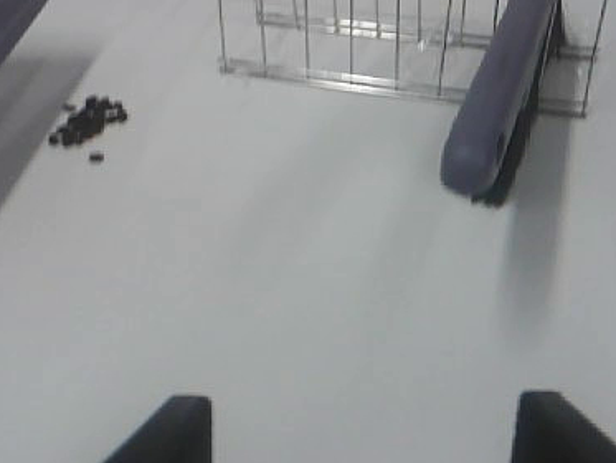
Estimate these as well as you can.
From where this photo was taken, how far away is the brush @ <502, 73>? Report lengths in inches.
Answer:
The camera is 17.8 in from the brush @ <502, 73>.
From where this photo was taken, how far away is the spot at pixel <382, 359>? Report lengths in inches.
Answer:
The camera is 18.4 in from the spot at pixel <382, 359>.
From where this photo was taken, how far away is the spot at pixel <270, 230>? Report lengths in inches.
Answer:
The camera is 21.5 in from the spot at pixel <270, 230>.
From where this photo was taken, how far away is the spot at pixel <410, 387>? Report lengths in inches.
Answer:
The camera is 17.8 in from the spot at pixel <410, 387>.
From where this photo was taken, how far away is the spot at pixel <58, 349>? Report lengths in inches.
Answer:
The camera is 19.2 in from the spot at pixel <58, 349>.
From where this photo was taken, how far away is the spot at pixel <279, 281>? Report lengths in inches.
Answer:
The camera is 20.3 in from the spot at pixel <279, 281>.
